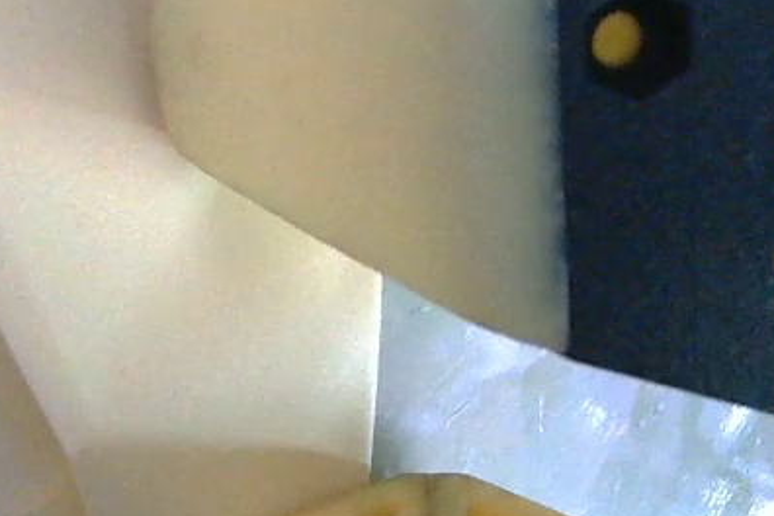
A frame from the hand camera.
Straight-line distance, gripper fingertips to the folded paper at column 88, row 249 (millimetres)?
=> 50 millimetres
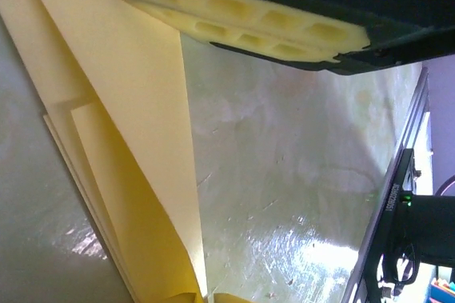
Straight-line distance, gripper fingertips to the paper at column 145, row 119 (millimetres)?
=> 53 millimetres
